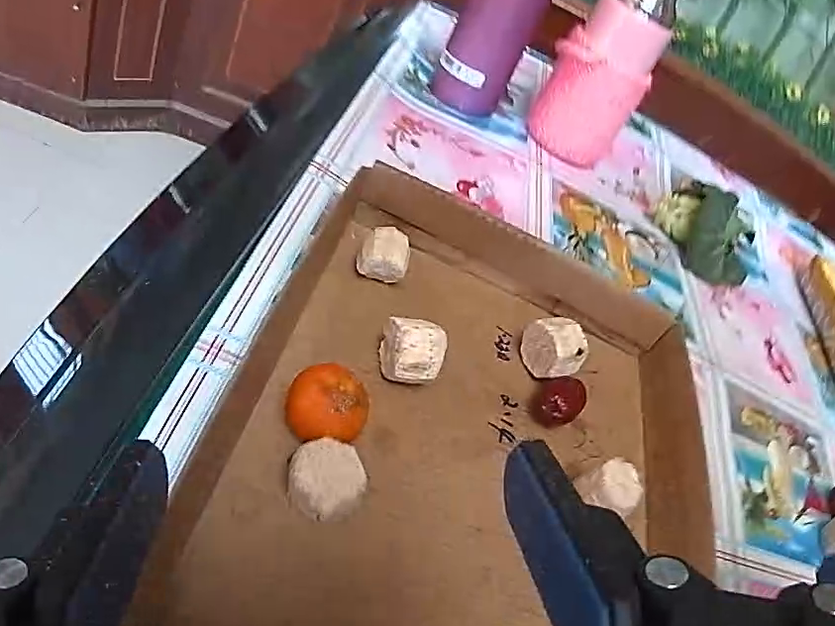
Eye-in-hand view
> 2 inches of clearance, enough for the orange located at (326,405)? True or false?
True
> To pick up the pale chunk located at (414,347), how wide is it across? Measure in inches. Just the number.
1.1
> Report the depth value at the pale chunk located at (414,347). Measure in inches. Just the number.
9.8
